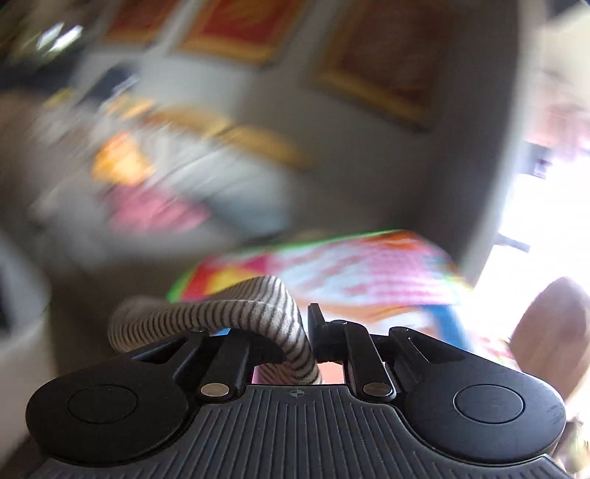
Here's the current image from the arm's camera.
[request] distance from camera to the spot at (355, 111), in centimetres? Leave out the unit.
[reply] 131.7
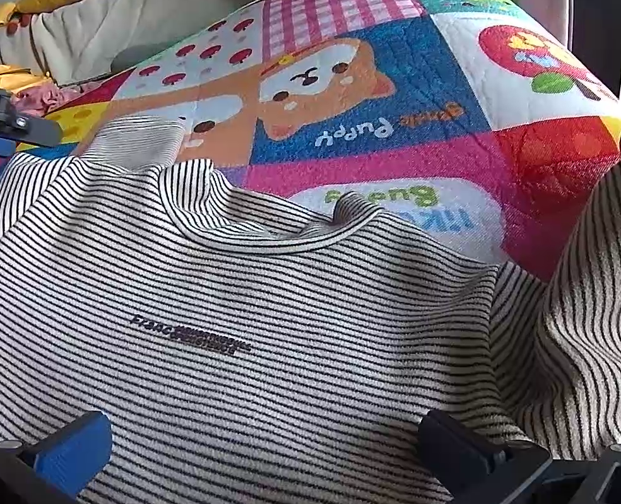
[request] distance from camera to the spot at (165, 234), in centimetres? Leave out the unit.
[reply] 22.4
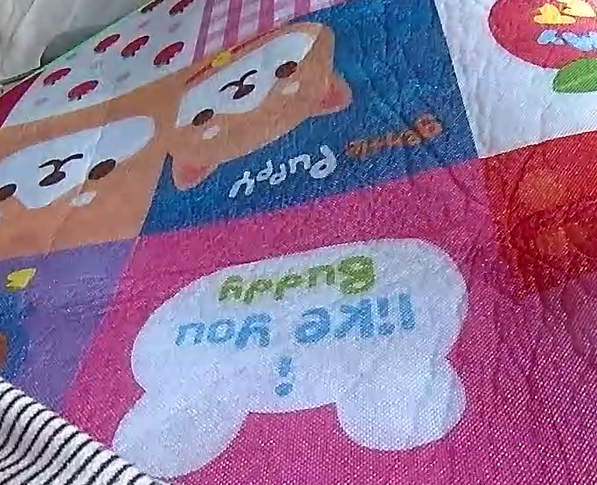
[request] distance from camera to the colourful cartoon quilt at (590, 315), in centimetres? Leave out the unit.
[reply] 22.1
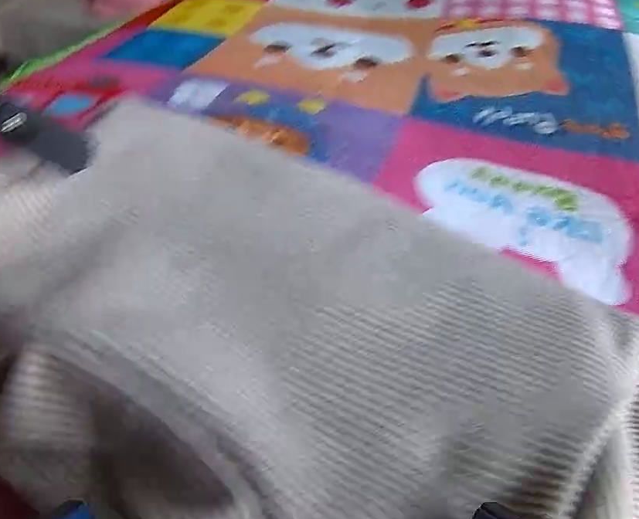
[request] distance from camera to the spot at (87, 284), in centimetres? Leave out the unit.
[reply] 18.8
